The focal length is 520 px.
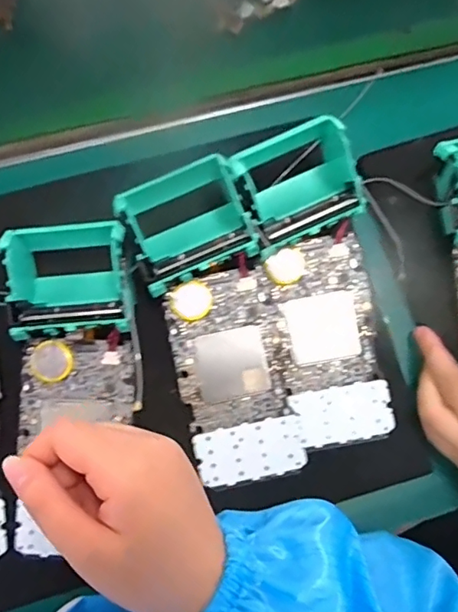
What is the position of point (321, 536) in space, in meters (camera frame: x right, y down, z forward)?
(0.044, 0.110, 0.242)

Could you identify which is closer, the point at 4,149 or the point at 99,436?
the point at 99,436

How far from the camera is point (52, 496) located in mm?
214

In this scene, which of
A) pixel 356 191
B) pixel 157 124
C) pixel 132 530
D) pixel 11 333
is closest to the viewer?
pixel 132 530

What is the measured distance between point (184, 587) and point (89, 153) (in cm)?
27.5

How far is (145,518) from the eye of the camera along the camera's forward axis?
211mm

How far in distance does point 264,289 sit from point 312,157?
0.334 ft

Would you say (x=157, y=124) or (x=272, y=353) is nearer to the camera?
(x=272, y=353)

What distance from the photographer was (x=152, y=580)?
21.6cm

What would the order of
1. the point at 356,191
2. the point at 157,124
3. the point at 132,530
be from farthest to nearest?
the point at 157,124 → the point at 356,191 → the point at 132,530

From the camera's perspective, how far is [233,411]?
320mm

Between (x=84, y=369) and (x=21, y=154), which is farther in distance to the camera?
(x=21, y=154)

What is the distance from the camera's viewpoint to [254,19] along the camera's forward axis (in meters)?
0.380

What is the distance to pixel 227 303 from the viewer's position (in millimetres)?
327

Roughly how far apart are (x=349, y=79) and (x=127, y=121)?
0.509ft

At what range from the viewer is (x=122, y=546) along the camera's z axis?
20.5 cm

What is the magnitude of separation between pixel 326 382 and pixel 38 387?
0.581 ft

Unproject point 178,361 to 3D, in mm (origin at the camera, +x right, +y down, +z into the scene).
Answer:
(-32, 35, 321)

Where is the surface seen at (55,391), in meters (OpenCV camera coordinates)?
(-0.104, 0.052, 0.308)

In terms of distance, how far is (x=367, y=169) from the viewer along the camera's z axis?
14.92 inches

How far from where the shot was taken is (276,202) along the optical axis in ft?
1.125

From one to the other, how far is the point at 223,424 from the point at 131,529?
0.391 feet

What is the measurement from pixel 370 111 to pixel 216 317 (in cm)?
18.4
